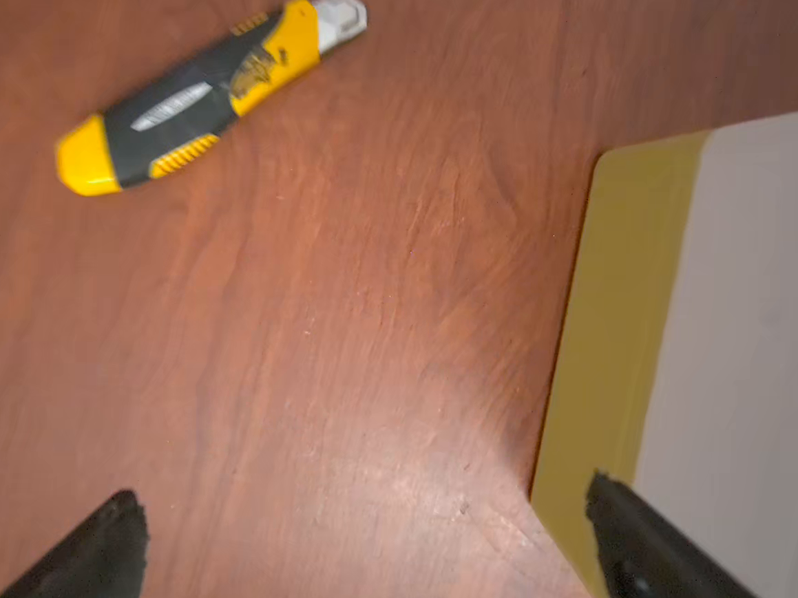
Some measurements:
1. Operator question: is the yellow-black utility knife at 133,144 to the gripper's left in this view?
yes
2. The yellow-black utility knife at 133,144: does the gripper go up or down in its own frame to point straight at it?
Go up.
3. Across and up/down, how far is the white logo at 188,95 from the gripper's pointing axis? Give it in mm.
Shift 86 mm left and 46 mm up.
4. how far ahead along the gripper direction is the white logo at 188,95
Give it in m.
About 0.158 m.
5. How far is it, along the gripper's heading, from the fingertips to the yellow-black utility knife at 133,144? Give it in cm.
14.7 cm along the approach axis.
